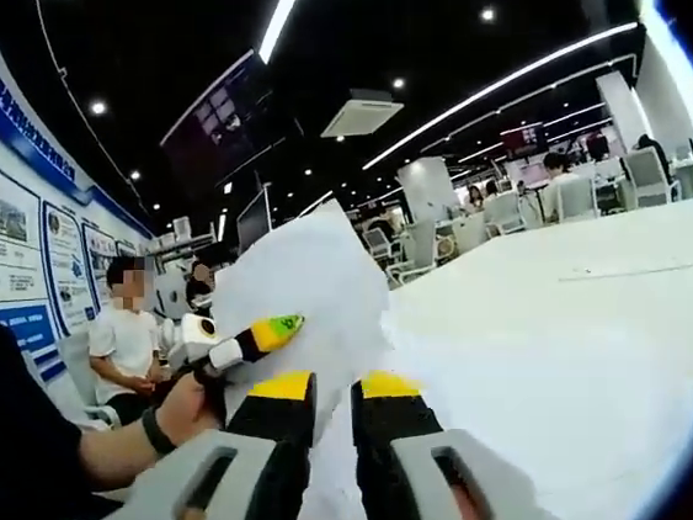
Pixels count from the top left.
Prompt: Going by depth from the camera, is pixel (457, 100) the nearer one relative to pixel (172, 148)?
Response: No

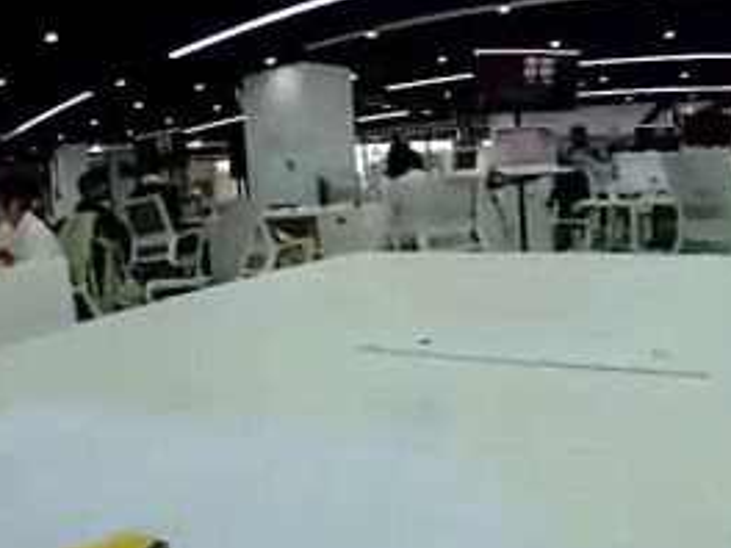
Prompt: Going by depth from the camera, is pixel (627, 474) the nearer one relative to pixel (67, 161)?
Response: Yes

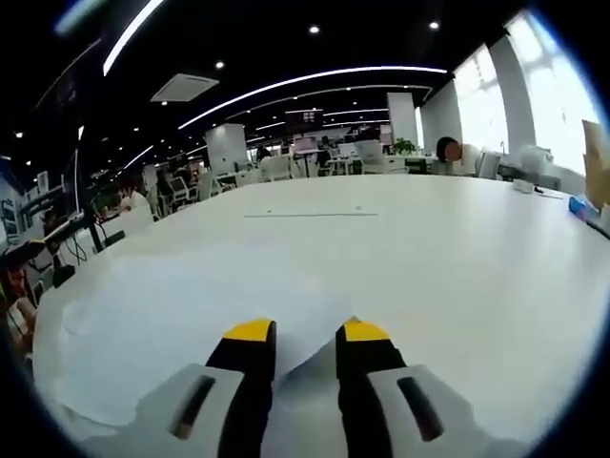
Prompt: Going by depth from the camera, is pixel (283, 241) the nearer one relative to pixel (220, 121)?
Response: Yes

